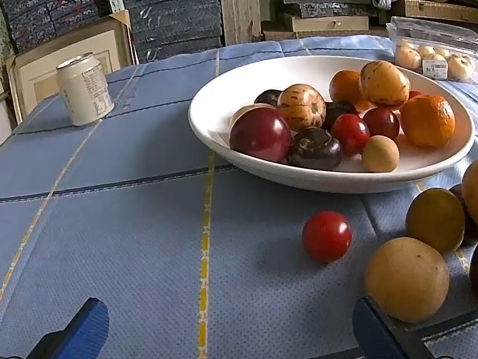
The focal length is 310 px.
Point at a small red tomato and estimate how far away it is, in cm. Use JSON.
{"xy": [327, 236], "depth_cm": 15.6}
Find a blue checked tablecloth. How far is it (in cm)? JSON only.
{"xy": [129, 223], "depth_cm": 21.7}
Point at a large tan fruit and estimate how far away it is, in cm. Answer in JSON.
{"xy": [406, 279], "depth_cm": 12.2}
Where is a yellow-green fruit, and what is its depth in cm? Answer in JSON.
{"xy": [434, 221], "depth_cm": 14.3}
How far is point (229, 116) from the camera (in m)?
0.288
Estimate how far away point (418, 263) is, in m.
0.121
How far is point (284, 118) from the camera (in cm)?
21.8
